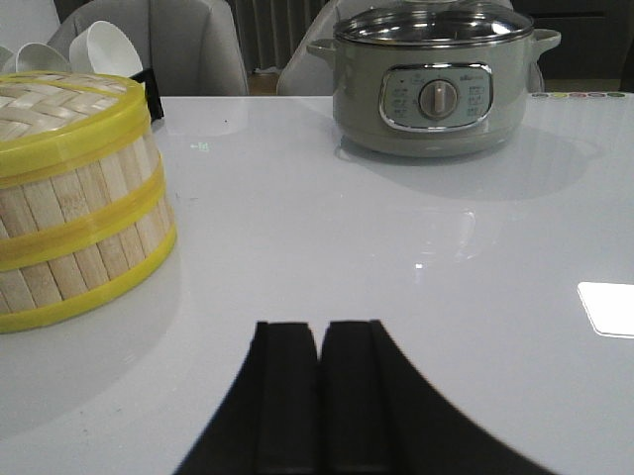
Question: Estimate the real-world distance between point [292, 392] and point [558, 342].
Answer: 29.5 centimetres

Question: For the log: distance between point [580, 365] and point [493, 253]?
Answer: Looks like 12.6 centimetres.

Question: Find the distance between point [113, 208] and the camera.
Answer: Around 37.8 centimetres.

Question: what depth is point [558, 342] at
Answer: Roughly 32.7 centimetres.

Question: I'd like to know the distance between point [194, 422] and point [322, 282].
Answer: Just about 14.7 centimetres.

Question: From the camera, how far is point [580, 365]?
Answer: About 31.1 centimetres from the camera.

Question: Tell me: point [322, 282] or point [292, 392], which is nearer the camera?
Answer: Point [292, 392] is closest.

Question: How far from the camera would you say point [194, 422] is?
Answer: Looks like 29.4 centimetres.

